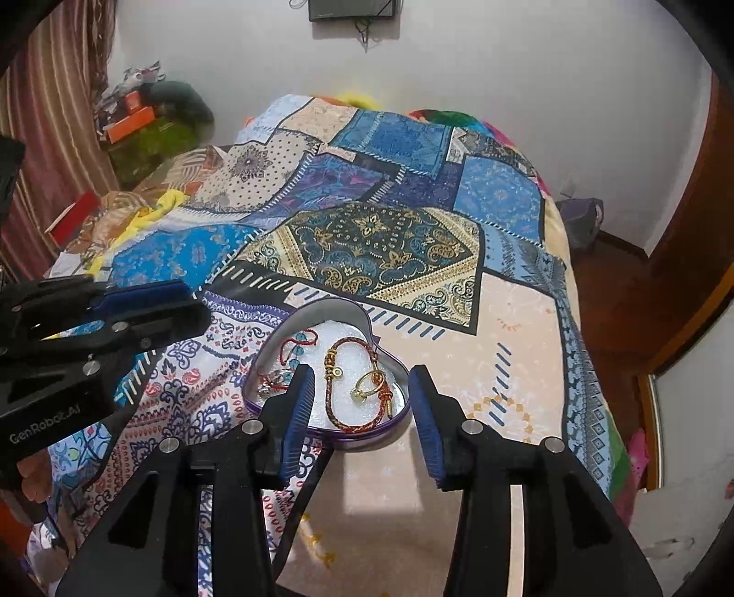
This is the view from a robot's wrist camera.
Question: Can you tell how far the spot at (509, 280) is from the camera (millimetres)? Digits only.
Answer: 260

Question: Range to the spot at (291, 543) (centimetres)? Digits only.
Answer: 11.4

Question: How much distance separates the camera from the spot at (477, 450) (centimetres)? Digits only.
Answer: 6.6

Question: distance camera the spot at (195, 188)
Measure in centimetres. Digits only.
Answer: 78.4

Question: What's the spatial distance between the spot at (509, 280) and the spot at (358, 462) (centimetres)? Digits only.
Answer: 22.3

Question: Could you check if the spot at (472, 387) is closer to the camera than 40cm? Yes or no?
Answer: Yes.

